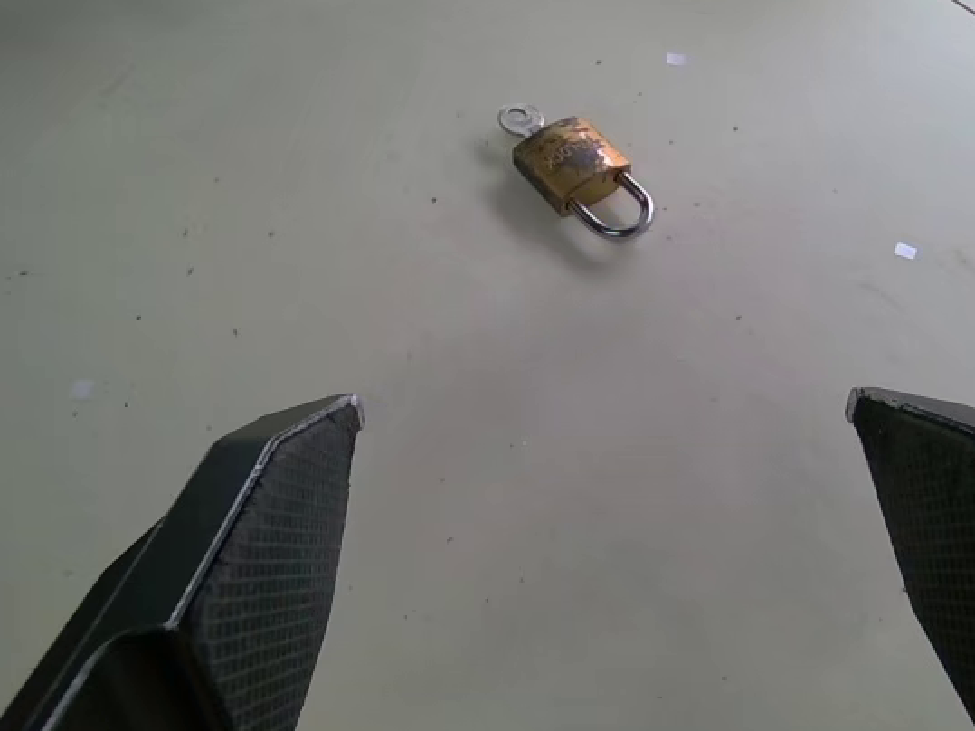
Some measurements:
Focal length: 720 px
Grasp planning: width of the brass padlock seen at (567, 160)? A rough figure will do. 25 millimetres
